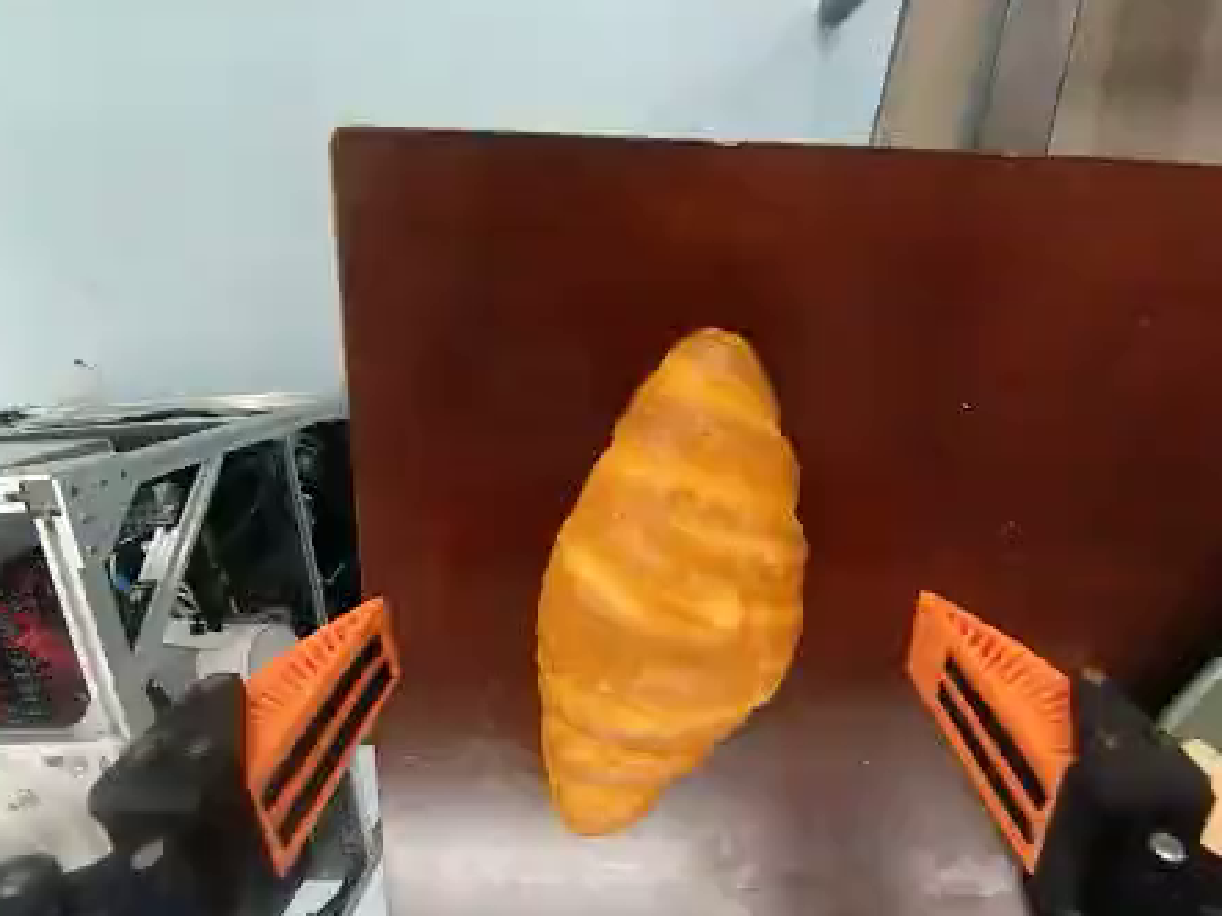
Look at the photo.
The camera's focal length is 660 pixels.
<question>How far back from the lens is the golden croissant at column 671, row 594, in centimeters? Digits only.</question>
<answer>15.2</answer>
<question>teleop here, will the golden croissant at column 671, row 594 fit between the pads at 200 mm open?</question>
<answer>yes</answer>
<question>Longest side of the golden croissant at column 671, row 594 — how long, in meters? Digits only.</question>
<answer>0.112</answer>
